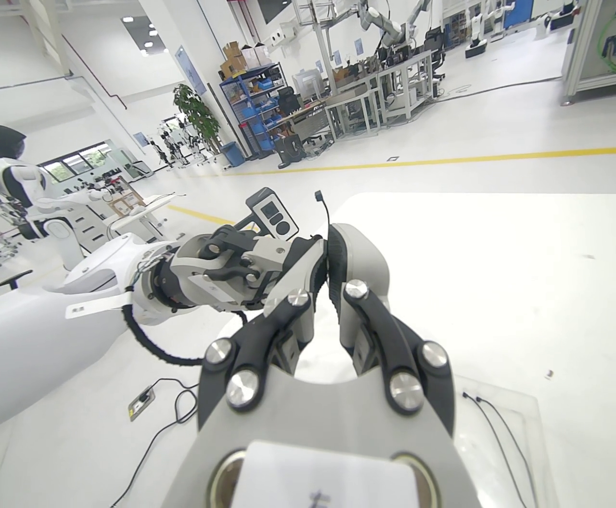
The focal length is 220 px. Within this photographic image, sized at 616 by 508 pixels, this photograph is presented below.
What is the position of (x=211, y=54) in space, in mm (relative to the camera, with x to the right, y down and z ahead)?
(-2283, -3650, 4276)

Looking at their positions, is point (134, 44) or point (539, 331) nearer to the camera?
point (539, 331)

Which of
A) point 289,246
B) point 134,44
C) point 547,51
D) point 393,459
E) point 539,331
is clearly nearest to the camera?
point 393,459

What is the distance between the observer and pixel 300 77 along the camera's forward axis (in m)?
3.873

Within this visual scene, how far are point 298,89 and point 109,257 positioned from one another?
460.8 cm

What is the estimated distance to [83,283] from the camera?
0.207 metres

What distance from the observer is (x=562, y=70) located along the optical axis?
2485 mm

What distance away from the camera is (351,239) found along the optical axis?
0.340 ft

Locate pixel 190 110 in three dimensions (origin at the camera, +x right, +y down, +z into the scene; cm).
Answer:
(-293.5, -275.5, 463.3)

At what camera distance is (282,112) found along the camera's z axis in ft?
13.536

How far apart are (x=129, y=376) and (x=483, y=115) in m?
4.202

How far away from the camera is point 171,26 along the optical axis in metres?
3.915

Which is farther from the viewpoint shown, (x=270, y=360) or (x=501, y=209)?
(x=501, y=209)

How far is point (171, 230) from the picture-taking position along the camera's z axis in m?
3.197

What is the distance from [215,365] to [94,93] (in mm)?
7934

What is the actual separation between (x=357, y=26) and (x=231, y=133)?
3.282 meters

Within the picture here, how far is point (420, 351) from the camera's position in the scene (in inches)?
2.67

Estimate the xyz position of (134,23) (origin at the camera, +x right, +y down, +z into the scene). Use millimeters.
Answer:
(-4431, -4962, 4926)

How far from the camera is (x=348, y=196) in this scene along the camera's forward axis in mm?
2205

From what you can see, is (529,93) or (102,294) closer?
(102,294)

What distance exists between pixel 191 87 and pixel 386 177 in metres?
5.011

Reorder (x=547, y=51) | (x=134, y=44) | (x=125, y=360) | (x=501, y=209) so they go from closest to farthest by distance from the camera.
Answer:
(x=501, y=209)
(x=125, y=360)
(x=547, y=51)
(x=134, y=44)

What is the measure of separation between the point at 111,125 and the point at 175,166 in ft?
4.745
